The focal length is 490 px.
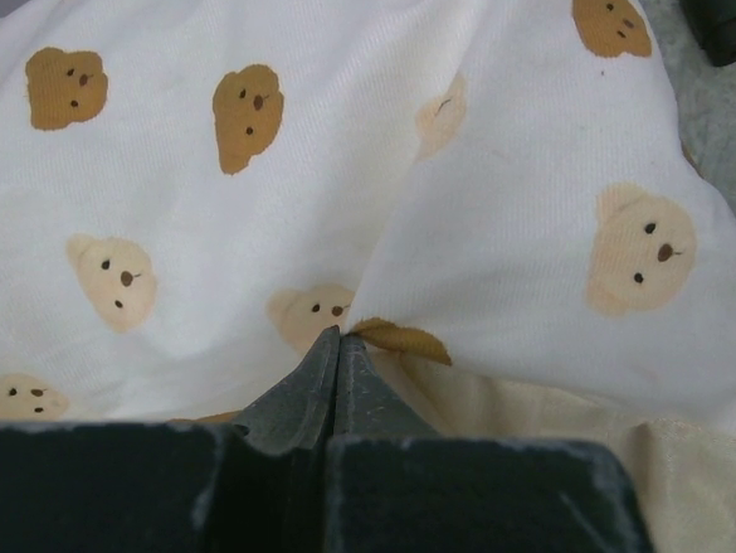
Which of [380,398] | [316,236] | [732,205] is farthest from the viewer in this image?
[732,205]

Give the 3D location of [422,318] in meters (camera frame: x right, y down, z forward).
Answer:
(0.016, 0.012, 0.143)

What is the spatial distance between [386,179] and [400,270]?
45mm

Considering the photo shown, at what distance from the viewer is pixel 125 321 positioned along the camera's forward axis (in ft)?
0.642

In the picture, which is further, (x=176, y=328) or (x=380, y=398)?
(x=176, y=328)

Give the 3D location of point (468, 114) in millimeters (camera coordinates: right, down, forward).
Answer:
(32, -51, 156)

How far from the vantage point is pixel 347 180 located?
178 millimetres

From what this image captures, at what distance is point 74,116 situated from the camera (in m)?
0.208

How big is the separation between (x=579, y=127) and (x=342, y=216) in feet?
0.269

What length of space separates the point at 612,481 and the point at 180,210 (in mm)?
195

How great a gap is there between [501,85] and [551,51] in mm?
21

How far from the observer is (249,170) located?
188 millimetres

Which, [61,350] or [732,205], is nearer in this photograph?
[61,350]

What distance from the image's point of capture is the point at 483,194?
15.0 cm

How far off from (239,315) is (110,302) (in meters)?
0.059

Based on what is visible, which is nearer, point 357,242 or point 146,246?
point 357,242

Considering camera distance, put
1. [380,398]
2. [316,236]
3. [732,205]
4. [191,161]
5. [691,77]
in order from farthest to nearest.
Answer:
[691,77], [732,205], [191,161], [316,236], [380,398]

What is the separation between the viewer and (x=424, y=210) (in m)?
0.152

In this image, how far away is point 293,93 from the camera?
0.608 ft

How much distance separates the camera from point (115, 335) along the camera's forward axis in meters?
0.196

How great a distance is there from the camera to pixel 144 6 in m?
0.215

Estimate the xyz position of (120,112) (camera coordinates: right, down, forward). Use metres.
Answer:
(-0.105, -0.069, 0.206)
